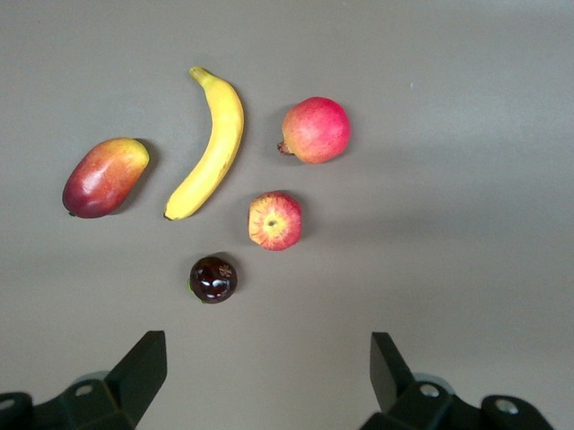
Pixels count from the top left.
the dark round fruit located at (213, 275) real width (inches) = 2.4
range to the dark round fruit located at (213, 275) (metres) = 0.429
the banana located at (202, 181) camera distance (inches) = 16.4
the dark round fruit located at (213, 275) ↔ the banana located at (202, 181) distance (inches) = 4.6
